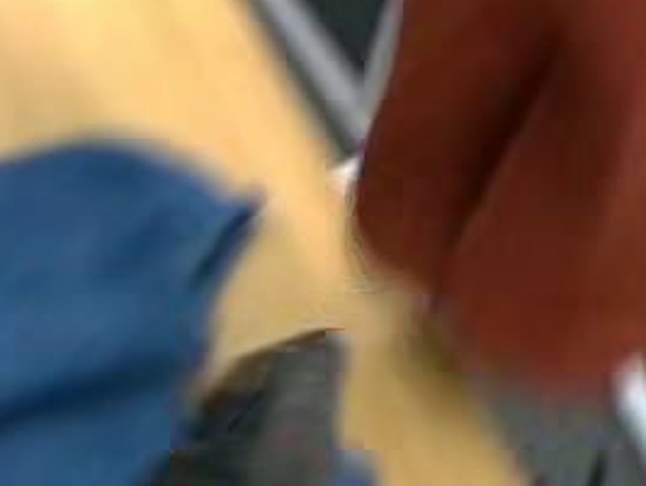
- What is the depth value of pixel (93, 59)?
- roughly 0.363 metres
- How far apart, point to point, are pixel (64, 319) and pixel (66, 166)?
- roughly 0.061 metres
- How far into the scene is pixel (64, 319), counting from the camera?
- roughly 0.268 metres
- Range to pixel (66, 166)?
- roughly 0.310 metres
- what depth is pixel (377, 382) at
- roughly 0.291 metres
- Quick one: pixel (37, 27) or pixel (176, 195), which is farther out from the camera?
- pixel (37, 27)
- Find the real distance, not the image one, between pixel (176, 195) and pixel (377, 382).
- roughly 0.086 metres
